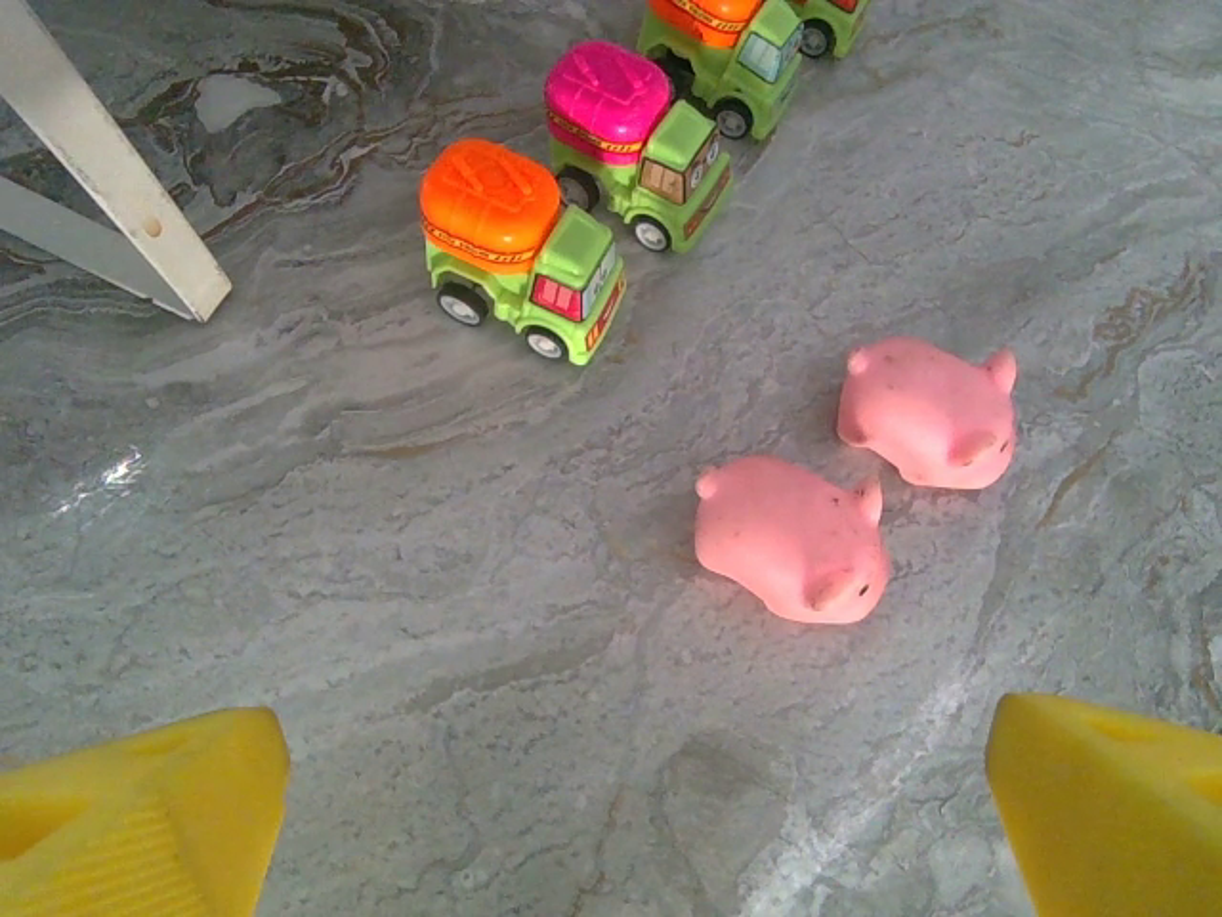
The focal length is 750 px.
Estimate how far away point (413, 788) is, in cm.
15.5
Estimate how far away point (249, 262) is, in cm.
18.8
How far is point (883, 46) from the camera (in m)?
0.244
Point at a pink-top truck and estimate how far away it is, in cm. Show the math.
Pixel: (638, 151)
Opposite edges: (545, 89), (720, 206)
Apparent span = sqrt((720 - 545)**2 + (206 - 89)**2) = 211 px
Actual span ~ 5.4 cm
Distance = focal length * actual span / apparent span = 750 * 5.4 / 211 = 19.2 cm
